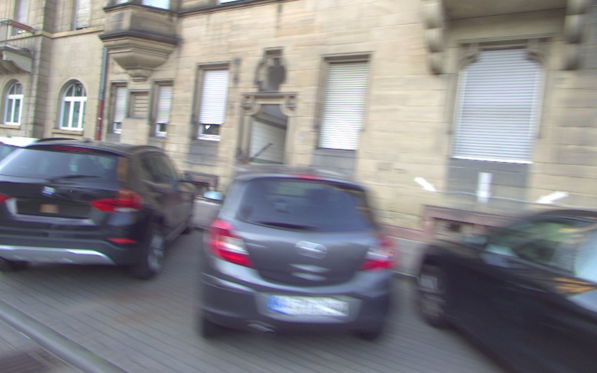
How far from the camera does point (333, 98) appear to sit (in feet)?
31.6

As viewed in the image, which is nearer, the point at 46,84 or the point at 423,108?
the point at 423,108

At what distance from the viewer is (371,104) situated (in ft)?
28.9

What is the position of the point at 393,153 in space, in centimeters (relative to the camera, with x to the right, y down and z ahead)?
(205, -68, 854)

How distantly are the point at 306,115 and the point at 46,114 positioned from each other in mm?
12351

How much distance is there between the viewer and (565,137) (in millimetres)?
6957

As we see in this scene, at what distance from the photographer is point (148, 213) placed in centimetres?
440

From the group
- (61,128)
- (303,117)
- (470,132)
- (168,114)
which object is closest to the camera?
(470,132)

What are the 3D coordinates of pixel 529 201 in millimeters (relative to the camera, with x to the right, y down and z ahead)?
(4164, 262, 7188)

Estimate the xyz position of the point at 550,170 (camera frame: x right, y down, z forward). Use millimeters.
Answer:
(4462, -271, 7068)

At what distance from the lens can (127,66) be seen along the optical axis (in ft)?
42.2

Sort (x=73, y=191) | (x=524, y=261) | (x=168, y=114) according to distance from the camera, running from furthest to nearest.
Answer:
(x=168, y=114) > (x=73, y=191) > (x=524, y=261)

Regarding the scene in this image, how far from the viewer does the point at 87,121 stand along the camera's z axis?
1454 centimetres

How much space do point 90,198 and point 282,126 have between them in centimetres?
867

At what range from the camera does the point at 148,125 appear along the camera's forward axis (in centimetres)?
1279

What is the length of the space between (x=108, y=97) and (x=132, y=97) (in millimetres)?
1191

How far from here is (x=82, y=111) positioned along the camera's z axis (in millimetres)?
15204

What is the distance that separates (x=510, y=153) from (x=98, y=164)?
7030 millimetres

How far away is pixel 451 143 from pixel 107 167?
20.9 feet

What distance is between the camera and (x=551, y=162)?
7060mm

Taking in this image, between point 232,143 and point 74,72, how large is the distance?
8.56 m

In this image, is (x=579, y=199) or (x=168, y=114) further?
(x=168, y=114)

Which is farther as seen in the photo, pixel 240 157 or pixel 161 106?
pixel 161 106
